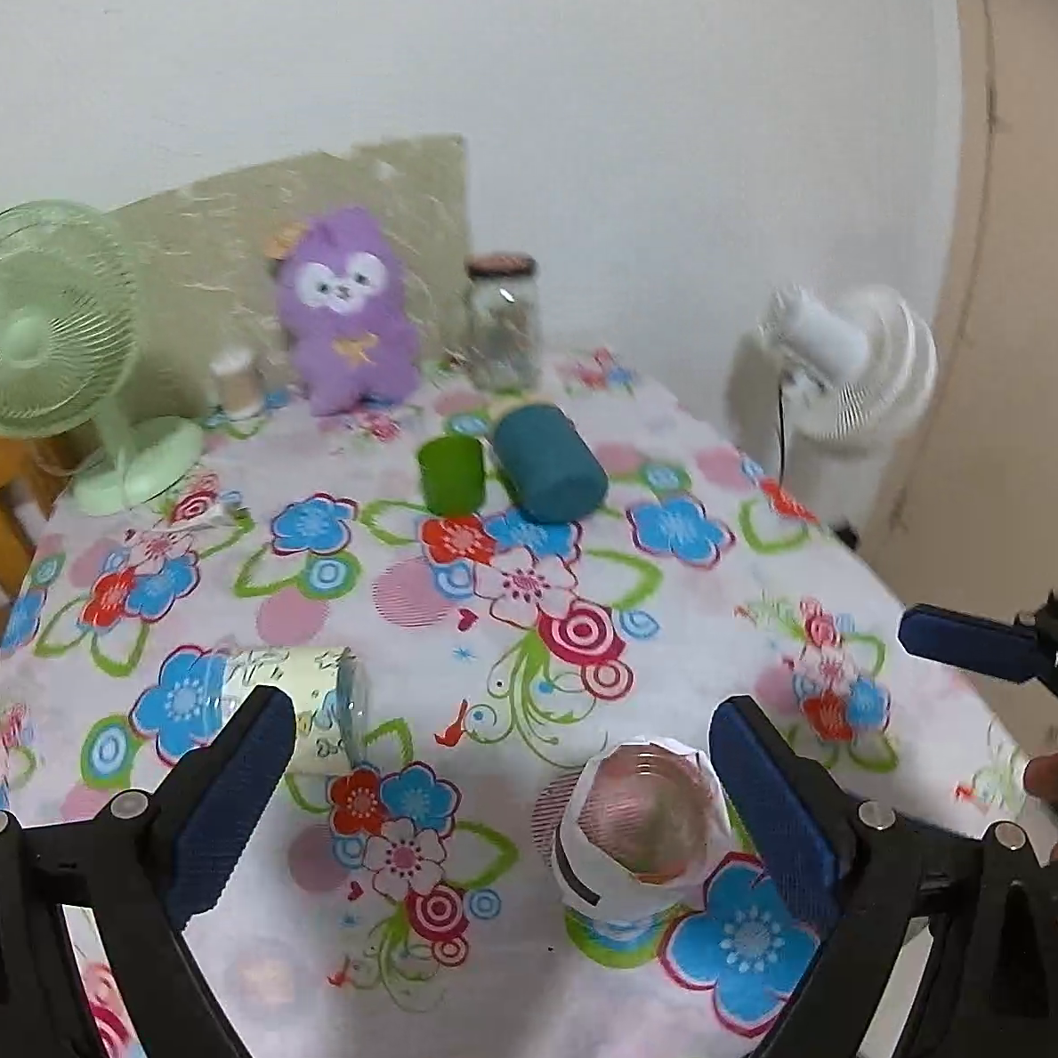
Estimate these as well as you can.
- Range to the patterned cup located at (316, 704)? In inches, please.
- Somewhere near 9.2 inches.
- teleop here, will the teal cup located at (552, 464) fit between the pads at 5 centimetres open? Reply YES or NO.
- NO
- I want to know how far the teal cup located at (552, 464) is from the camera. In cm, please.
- 38.4 centimetres.
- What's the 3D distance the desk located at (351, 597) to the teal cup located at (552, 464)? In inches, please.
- About 6.6 inches.
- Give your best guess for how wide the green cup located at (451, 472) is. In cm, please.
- Looks like 4.8 centimetres.
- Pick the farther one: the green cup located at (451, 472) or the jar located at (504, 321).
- My answer is the jar.
